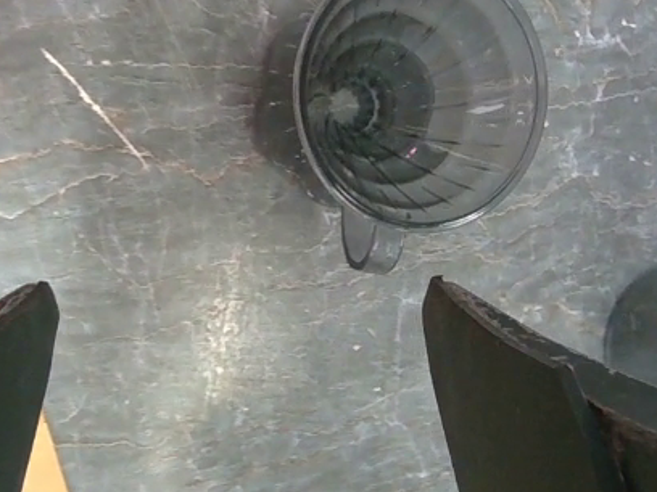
the spot at pixel (606, 84) to the spot at pixel (132, 23) depth separation:
9.8 cm.
the spot at pixel (517, 216) camera range:
38.7 cm.
depth to the spot at pixel (76, 362):
30.9 cm.
range to the spot at pixel (61, 229):
29.9 cm.
distance the spot at pixel (76, 362) to the spot at pixel (71, 180):
8.3 cm.
